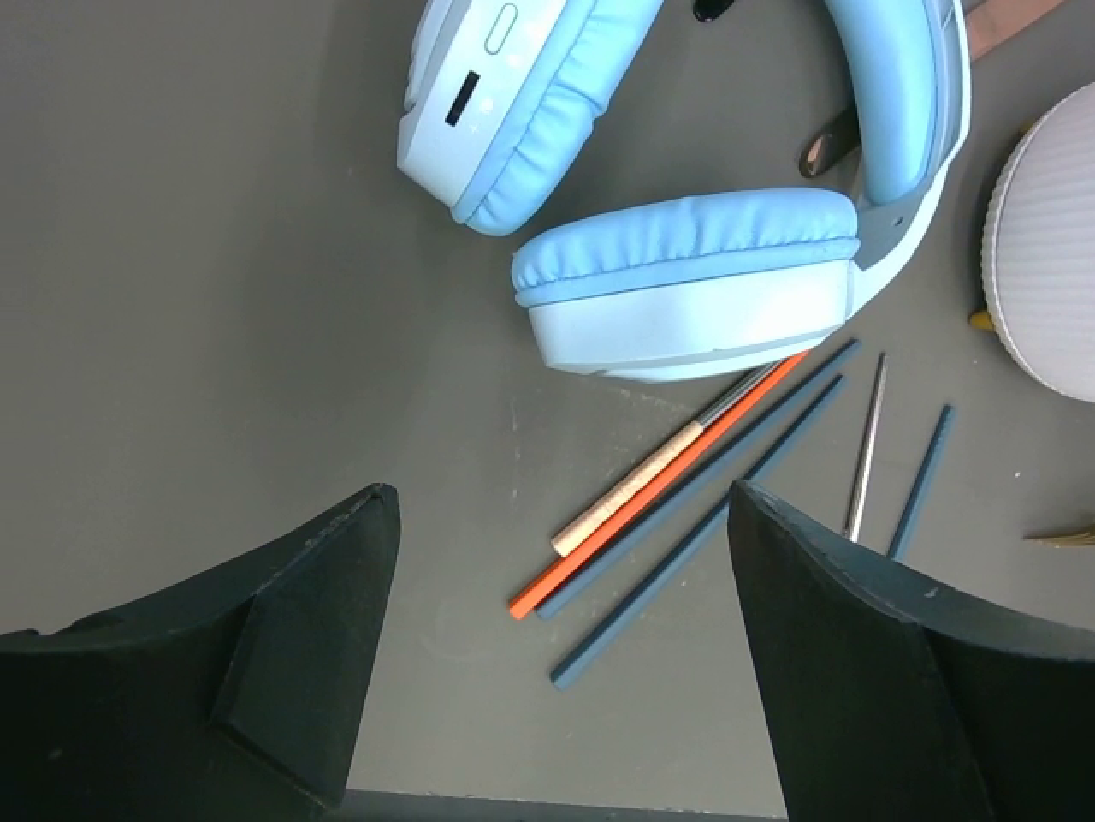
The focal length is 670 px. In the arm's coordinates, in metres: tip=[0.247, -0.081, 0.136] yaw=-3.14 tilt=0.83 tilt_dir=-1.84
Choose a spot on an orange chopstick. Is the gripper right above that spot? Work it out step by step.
Orange chopstick: at (565, 565)
Spot straight below the gripper: (478, 436)
Error right in the picture ≈ 0.035 m
Error up in the picture ≈ -0.055 m
Picture right, in the arm's axes = (cos(yaw), sin(yaw)) = (cos(-3.14), sin(-3.14)) = (-1.000, -0.002)
Picture up, in the arm's axes = (-sin(yaw), cos(yaw)) = (0.002, -1.000)
Move = error right × picture right + error up × picture up = 0.035 × (-1.000, -0.002) + (-0.055) × (0.002, -1.000) = (-0.035, 0.055) m
Target = tip + move = (0.247, -0.081) + (-0.035, 0.055) = (0.212, -0.026) m
Length of the move = √((-0.035)² + 0.055²) = 0.065 m
Lined up (within 0.02 m)? 0.065 ≥ 0.02, so no
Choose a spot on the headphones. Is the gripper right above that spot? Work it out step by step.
Headphones: at (712, 283)
Spot straight below the gripper: (478, 436)
Error right in the picture ≈ 0.052 m
Error up in the picture ≈ 0.052 m
Picture right, in the arm's axes = (cos(yaw), sin(yaw)) = (cos(-3.14), sin(-3.14)) = (-1.000, -0.002)
Picture up, in the arm's axes = (-sin(yaw), cos(yaw)) = (0.002, -1.000)
Move = error right × picture right + error up × picture up = 0.052 × (-1.000, -0.002) + 0.052 × (0.002, -1.000) = (-0.052, -0.052) m
Target = tip + move = (0.247, -0.081) + (-0.052, -0.052) = (0.195, -0.133) m
Length of the move = √((-0.052)² + (-0.052)²) = 0.074 m
Lined up (within 0.02 m)? 0.074 ≥ 0.02, so no
